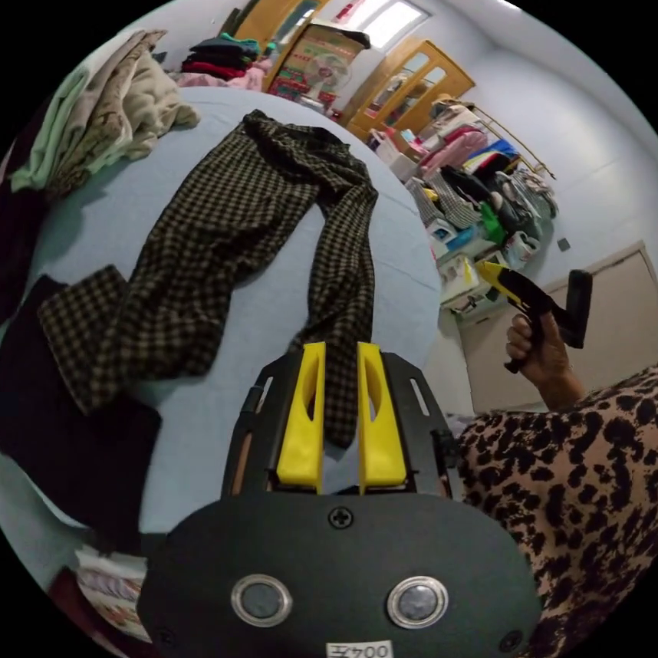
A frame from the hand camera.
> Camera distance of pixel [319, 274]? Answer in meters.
0.369
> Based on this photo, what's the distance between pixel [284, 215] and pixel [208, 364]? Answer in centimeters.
30.3
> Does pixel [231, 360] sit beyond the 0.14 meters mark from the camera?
yes
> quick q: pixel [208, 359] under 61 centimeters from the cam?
yes
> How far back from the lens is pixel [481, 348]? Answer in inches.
89.1
